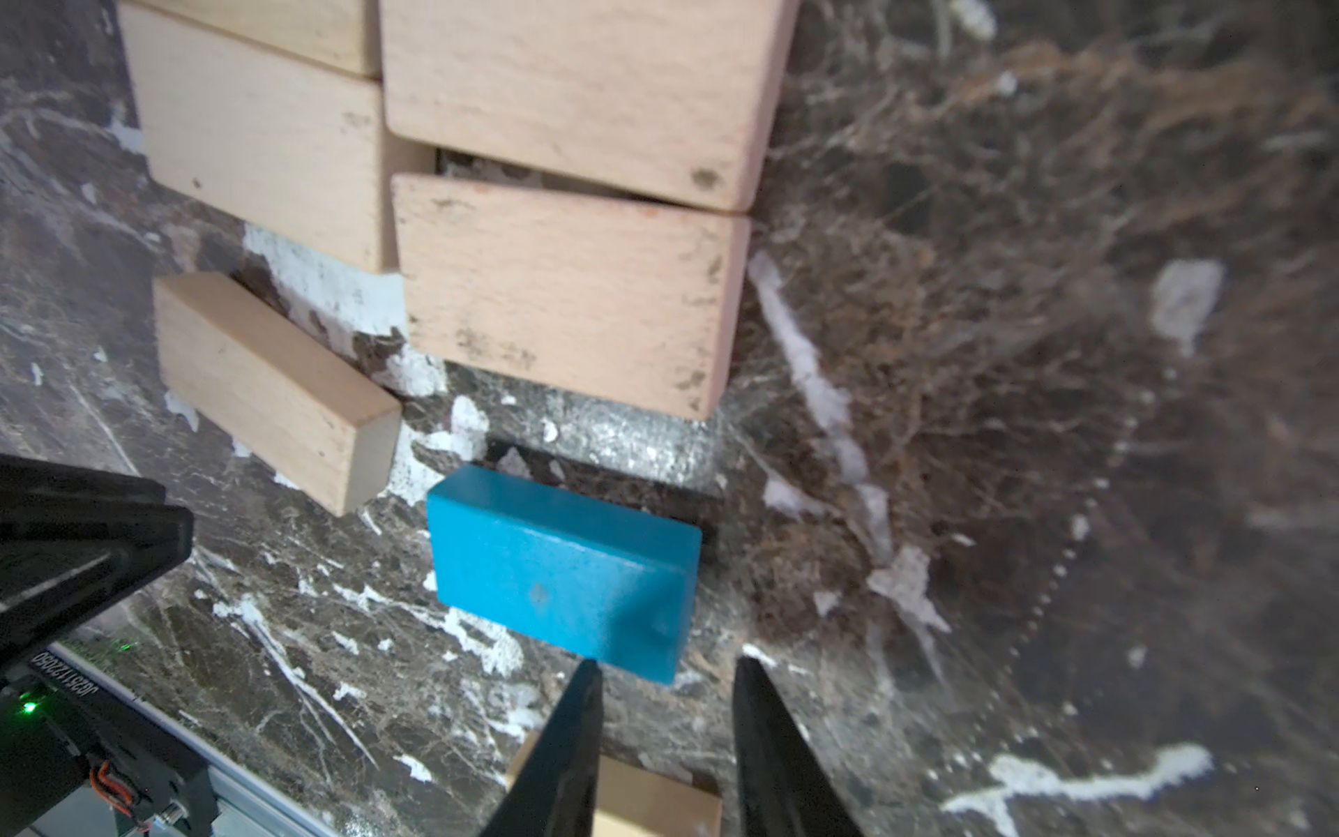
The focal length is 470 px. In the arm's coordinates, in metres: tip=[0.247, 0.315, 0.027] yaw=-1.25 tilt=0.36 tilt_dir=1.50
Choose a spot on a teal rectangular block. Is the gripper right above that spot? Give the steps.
Teal rectangular block: pixel (569, 568)
Spot straight below the gripper: (672, 675)
Error right in the image ≈ -0.023 m
Error up in the image ≈ 0.020 m
Image right, in the arm's axes = (cos(yaw), sin(yaw)) = (cos(-1.25), sin(-1.25)) = (0.315, -0.949)
Image up, in the arm's axes = (-sin(yaw), cos(yaw)) = (0.949, 0.315)
Move = error right × image right + error up × image up = -0.023 × (0.315, -0.949) + 0.020 × (0.949, 0.315) = (0.012, 0.028) m
New position = tip + move = (0.247, 0.315) + (0.012, 0.028) = (0.259, 0.343) m
Distance to move = √(0.012² + 0.028²) = 0.030 m
Lined up (within 0.02 m)? 0.030 ≥ 0.02, so no
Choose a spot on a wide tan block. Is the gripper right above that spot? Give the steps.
Wide tan block: pixel (248, 370)
Spot straight below the gripper: (672, 675)
Error right in the image ≈ -0.105 m
Error up in the image ≈ 0.053 m
Image right, in the arm's axes = (cos(yaw), sin(yaw)) = (cos(-1.25), sin(-1.25)) = (0.315, -0.949)
Image up, in the arm's axes = (-sin(yaw), cos(yaw)) = (0.949, 0.315)
Move = error right × image right + error up × image up = -0.105 × (0.315, -0.949) + 0.053 × (0.949, 0.315) = (0.017, 0.116) m
New position = tip + move = (0.247, 0.315) + (0.017, 0.116) = (0.264, 0.431) m
Distance to move = √(0.017² + 0.116²) = 0.117 m
Lined up (within 0.02 m)? 0.117 ≥ 0.02, so no
